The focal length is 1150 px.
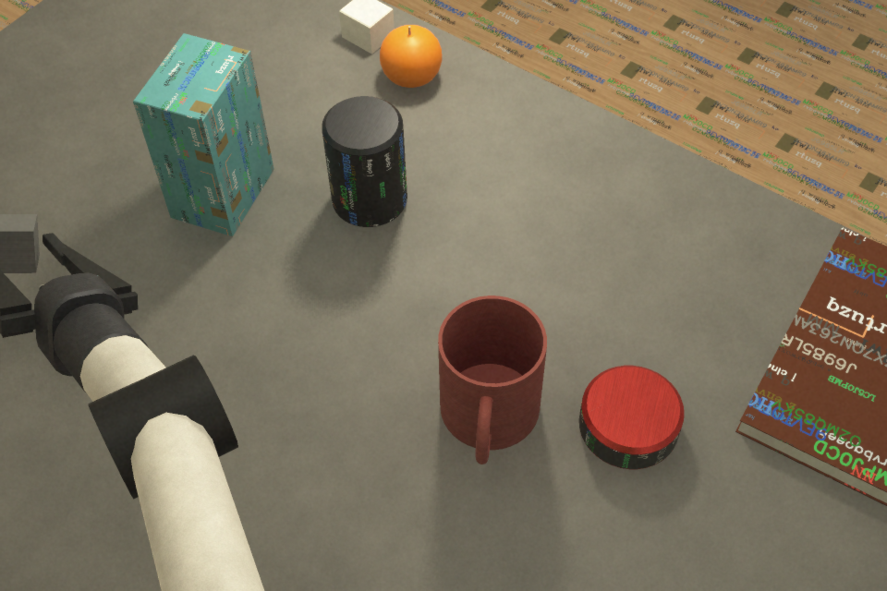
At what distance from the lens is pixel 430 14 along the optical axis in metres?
2.477

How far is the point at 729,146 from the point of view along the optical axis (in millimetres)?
2246

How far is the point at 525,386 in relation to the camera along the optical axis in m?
0.904

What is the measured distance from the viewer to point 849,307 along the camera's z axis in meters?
1.029

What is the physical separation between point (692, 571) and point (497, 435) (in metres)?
0.188

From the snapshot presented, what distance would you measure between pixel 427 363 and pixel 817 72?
1631 millimetres

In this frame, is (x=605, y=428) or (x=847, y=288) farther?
(x=847, y=288)

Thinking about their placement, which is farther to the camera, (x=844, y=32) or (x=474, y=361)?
(x=844, y=32)

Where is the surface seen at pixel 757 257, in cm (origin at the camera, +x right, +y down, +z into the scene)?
(29.6, -3.6, 108.8)

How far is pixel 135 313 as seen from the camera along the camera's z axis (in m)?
1.059

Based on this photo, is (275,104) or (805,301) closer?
(805,301)

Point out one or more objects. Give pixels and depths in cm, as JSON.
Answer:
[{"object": "box", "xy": [206, 133], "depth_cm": 99.3}, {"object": "can", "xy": [631, 416], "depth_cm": 95.0}]

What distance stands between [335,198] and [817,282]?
0.452 m

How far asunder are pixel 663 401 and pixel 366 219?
334 millimetres

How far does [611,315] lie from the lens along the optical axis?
3.449 ft

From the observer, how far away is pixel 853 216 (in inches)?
84.28

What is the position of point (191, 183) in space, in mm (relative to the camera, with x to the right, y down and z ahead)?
(-232, -103, 1061)

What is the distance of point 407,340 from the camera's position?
1038mm
